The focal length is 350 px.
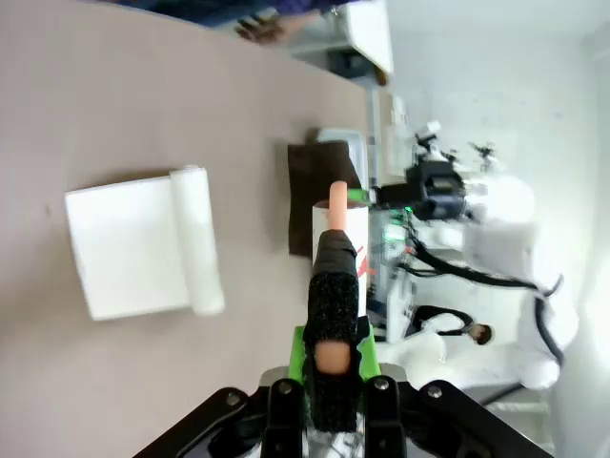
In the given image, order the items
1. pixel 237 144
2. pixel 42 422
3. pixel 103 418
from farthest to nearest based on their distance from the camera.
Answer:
pixel 237 144 > pixel 103 418 > pixel 42 422

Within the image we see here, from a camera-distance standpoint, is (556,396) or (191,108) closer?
(191,108)

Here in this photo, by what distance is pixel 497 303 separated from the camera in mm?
3520

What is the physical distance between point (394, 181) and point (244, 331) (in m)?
1.821

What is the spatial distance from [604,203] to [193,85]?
3688mm

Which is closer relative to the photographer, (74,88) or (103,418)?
(74,88)

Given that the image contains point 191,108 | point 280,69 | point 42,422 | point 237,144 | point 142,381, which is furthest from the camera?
point 280,69

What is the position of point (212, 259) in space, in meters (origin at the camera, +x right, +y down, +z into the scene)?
(-0.068, 0.018, 0.248)

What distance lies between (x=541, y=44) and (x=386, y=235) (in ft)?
9.009

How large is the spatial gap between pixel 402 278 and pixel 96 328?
2315 mm

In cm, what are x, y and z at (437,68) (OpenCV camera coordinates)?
(137.5, -171.4, 311.9)

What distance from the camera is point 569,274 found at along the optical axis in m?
3.077

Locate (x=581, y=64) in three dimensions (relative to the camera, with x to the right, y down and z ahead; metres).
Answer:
(2.802, -1.716, 2.370)

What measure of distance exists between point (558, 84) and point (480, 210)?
11.240ft

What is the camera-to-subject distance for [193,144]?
1.123 ft

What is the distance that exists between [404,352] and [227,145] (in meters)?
0.785

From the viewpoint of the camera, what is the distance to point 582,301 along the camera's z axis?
283.8cm

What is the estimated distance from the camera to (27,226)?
0.186 m

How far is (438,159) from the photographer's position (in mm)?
498

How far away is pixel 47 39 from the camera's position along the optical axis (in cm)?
17.5

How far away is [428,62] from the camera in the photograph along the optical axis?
314.0 centimetres

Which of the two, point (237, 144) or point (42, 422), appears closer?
point (42, 422)

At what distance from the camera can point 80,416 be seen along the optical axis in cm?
21.7
